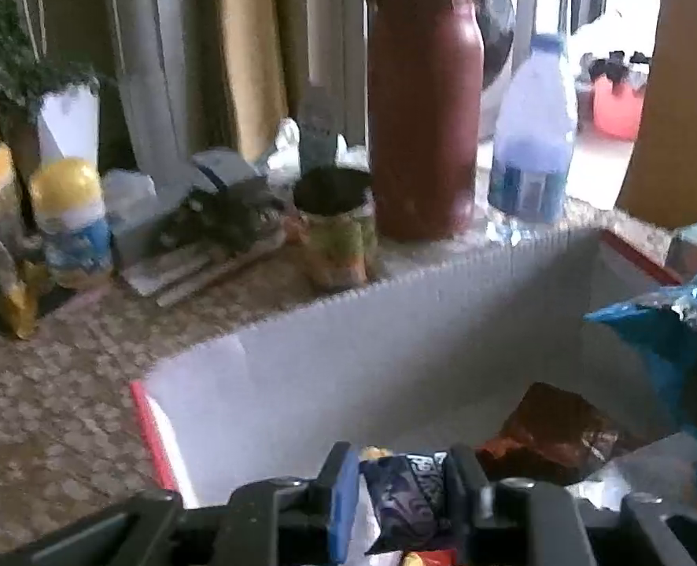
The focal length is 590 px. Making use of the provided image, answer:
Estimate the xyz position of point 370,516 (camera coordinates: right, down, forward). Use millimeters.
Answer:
(4, 54, 128)

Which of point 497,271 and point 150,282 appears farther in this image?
point 150,282

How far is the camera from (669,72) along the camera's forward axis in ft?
2.222

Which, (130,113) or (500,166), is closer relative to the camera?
(500,166)

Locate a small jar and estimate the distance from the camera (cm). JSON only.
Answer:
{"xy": [336, 233], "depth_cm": 43.5}

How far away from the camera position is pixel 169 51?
58.99 inches

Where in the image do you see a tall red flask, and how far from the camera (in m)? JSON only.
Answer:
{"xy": [426, 100], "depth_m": 0.456}

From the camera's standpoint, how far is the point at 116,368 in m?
0.405

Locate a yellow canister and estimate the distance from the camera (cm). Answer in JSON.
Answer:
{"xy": [68, 222], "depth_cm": 44.5}

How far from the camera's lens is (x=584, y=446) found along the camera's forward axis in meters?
0.274

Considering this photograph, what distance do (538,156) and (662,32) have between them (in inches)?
16.19

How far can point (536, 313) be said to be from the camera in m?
0.343

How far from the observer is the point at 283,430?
297 millimetres

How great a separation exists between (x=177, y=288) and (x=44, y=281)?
13.6 cm

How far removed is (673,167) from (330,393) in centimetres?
66.7

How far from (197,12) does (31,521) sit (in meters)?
1.492

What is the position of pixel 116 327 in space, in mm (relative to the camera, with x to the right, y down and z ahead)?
(-186, 33, 445)

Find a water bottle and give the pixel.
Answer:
(532, 139)

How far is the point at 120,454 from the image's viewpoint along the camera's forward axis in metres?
0.340

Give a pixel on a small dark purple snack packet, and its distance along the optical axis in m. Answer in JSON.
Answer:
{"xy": [411, 497], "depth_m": 0.130}

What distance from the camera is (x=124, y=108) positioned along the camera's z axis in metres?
1.637

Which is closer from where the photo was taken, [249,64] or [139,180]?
[139,180]
